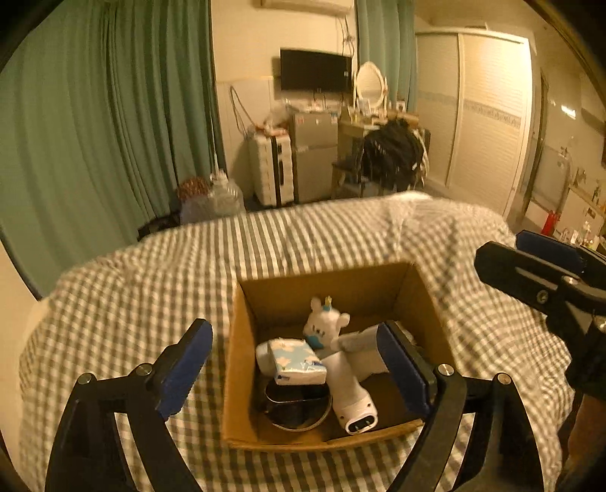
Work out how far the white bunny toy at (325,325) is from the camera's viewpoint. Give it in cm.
Estimated at 27.7 centimeters.
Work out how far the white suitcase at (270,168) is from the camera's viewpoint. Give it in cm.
Estimated at 171.2 centimeters.
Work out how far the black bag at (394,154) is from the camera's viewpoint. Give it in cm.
Estimated at 116.6 centimeters.
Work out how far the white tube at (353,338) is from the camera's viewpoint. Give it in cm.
Estimated at 24.0 centimeters.
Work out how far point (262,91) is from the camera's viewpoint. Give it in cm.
Estimated at 166.2 centimeters.
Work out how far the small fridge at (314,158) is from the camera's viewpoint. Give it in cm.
Estimated at 183.0 centimeters.
